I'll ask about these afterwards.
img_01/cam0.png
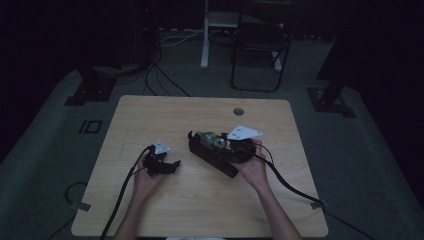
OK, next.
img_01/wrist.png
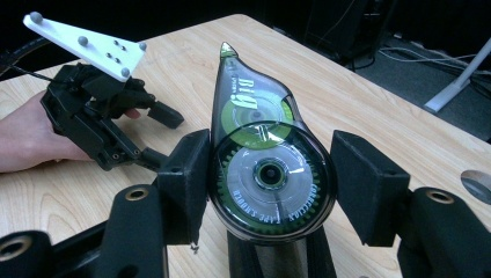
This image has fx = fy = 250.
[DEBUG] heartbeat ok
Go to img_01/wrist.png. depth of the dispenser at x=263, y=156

0.089 m

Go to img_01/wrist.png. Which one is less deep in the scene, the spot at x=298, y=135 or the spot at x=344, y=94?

the spot at x=298, y=135

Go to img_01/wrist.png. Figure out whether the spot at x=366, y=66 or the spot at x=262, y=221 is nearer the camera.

the spot at x=262, y=221

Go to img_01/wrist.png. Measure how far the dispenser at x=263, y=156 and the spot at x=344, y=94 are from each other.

0.360 m

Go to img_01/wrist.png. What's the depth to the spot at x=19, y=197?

0.255 m

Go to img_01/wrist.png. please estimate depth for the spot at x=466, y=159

0.323 m

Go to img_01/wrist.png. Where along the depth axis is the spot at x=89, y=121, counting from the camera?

0.221 m

